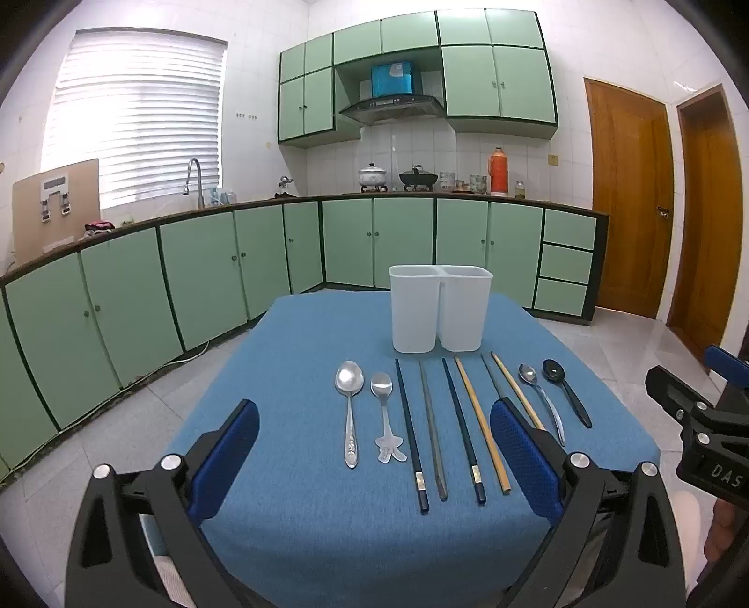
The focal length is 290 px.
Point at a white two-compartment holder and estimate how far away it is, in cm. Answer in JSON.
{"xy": [439, 308], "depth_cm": 40.7}
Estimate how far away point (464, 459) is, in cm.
24.4
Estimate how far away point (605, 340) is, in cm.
141.9
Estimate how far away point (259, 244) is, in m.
1.654
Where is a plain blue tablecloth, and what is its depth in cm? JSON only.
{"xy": [304, 538], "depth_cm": 17.1}
